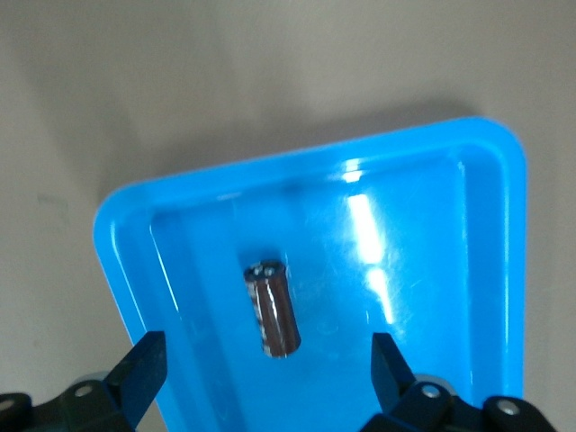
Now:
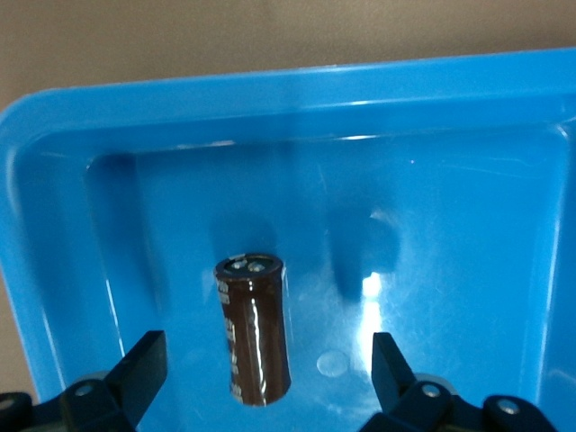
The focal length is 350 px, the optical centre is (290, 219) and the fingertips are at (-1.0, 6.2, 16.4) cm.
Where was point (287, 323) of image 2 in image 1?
[293, 303]
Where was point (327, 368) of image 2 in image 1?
[324, 329]
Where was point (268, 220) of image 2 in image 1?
[273, 239]
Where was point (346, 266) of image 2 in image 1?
[328, 263]
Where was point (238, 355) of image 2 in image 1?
[265, 327]
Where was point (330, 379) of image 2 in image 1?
[327, 336]
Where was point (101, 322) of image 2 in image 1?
[169, 310]
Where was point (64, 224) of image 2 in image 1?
[142, 258]
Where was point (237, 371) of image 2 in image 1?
[265, 337]
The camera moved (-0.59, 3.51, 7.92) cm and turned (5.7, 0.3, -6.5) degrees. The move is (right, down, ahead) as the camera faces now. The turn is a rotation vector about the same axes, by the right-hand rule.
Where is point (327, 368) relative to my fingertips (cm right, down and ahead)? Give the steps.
In image 1: (324, 329)
Lens distortion: small
Corrected for the turn = (324, 329) rotated by (-5.7, -0.3, 6.5) degrees = (308, 372)
Shift in x = 308 - 327 = -19 px
Pixels from centre = 308 - 290 = 18 px
Depth = (focal length × move right - pixels from centre × move ahead) / shift = (350 × (-0.59) - 18 × 7.92) / (-19) = (-206.5 - 142.56) / (-19) = -349.06 / (-19) = 18.4 cm
Right of the camera = (x - centre x) × depth / focal length = (327 - 290) × 18.4 / 350 = 1.9 cm
Down from the camera = (y - centre y) × depth / focal length = (368 - 219) × 18.4 / 350 = 7.8 cm
From the fingertips = (right, down, depth) - fingertips = (1.9, 7.8, 18.4) - (-1.0, 6.2, 16.4) = (2.9, 1.6, 2.0) cm
Is that point where the fingertips would close? no
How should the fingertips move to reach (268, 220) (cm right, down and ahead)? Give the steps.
In image 1: (273, 239)
Lens distortion: small
Corrected for the turn = (273, 239) rotated by (-5.7, -0.3, 6.5) degrees = (267, 272)
Shift in y = 272 - 220 = 52 px
Pixels from centre = 272 - 219 = 53 px
Depth = (focal length × move down - pixels from centre × move ahead) / shift = (350 × 3.51 - 53 × 7.92) / 52 = (1228.5 - 419.76) / 52 = 808.74 / 52 = 15.6 cm
Right of the camera = (x - centre x) × depth / focal length = (268 - 290) × 15.6 / 350 = -1.0 cm
Down from the camera = (y - centre y) × depth / focal length = (220 - 219) × 15.6 / 350 = 0.0 cm
From the fingertips = (right, down, depth) - fingertips = (-1.0, 0.0, 15.6) - (-1.0, 6.2, 16.4) = (0.0, -6.2, -0.8) cm
Is that point where the fingertips would close? no
